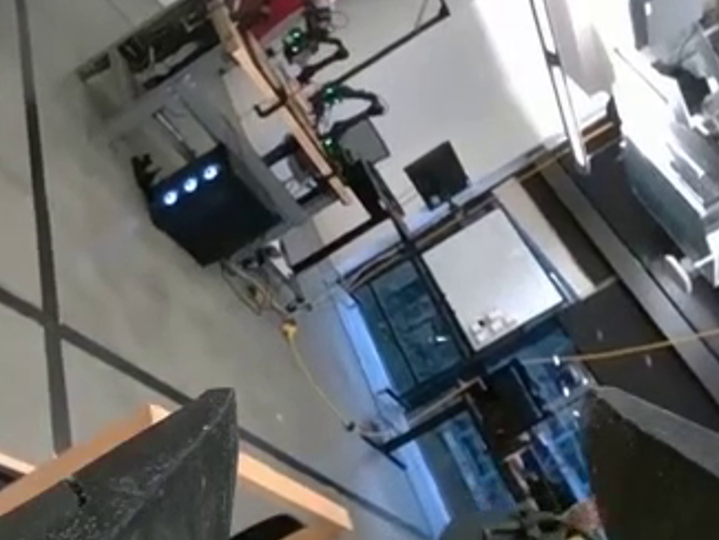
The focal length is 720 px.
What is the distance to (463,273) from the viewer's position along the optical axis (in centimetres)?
544.6

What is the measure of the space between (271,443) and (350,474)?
3.602 ft

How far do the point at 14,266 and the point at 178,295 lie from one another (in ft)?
4.09

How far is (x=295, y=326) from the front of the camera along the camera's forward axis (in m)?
5.21

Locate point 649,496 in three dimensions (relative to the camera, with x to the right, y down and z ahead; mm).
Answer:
(35, 28, 86)

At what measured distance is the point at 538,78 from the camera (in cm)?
515.2

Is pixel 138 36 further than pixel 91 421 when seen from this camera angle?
Yes

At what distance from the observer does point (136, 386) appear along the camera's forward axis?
104.46 inches

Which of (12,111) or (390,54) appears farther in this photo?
(390,54)

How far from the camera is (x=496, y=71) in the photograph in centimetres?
509.0

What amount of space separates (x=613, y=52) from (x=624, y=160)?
0.77 meters

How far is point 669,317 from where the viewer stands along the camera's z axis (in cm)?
499.5

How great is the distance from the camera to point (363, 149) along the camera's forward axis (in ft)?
15.21

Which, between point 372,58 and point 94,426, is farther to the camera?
point 372,58

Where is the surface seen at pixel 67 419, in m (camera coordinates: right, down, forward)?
(-0.889, 0.454, 2.138)

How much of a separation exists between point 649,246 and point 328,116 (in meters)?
2.51

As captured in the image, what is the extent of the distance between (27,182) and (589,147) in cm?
397.3

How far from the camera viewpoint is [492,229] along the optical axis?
17.909 feet

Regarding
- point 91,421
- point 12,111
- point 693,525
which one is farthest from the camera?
point 12,111

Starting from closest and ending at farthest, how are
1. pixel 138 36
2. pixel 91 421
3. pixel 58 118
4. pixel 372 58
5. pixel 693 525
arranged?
pixel 693 525 → pixel 91 421 → pixel 58 118 → pixel 138 36 → pixel 372 58

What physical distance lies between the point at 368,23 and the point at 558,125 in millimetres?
1658

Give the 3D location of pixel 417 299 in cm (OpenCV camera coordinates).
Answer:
(44.2, 23.6, 559.1)

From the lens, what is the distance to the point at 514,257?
17.672 feet
